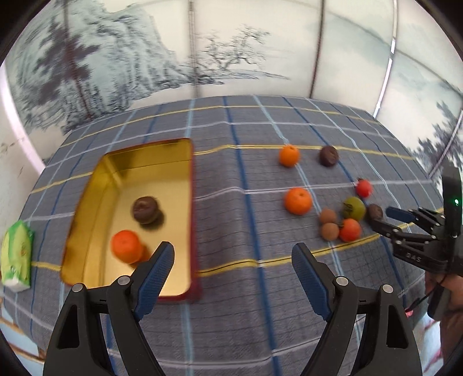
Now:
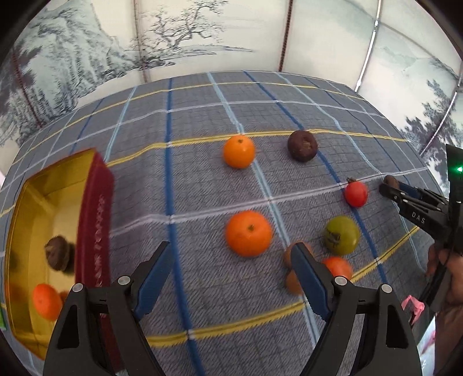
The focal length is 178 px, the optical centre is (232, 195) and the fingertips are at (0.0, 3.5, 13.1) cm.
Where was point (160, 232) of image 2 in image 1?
[242, 197]
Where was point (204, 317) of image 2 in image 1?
[270, 251]
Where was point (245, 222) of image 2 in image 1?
[297, 191]
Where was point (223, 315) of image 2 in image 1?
[282, 250]
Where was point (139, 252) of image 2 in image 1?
[227, 208]
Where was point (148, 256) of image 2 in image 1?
[237, 209]
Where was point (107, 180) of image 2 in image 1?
[193, 164]
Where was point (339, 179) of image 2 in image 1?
[352, 180]
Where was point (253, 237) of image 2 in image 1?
[303, 200]
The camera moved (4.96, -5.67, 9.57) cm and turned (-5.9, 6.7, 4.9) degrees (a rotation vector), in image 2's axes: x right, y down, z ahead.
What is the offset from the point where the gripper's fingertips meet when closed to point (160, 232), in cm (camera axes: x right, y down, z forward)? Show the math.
Match in image 1: (242, 197)
Lens distortion: too large to triangulate
Estimated depth ≈ 15.2 cm
Right of the camera ≈ -6.6 cm
Down from the camera ≈ 3.4 cm
Offset = (right, down, depth) - fingertips = (-6.6, 3.4, 15.2) - (0.0, 3.5, 13.1) = (-6.6, -0.1, 2.1) cm
Would the fingertips close on that exact spot? no
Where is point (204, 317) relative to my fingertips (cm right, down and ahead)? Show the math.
Match in image 1: (270, 251)
Lens distortion: too large to triangulate
Estimated depth ≈ 11.9 cm
Right of the camera ≈ -2.3 cm
Down from the camera ≈ 9.9 cm
Offset = (right, down, depth) - fingertips = (-2.3, 9.9, 11.9) - (0.0, 3.5, 13.1) = (-2.3, 6.4, -1.2) cm
Would the fingertips close on that exact spot? no
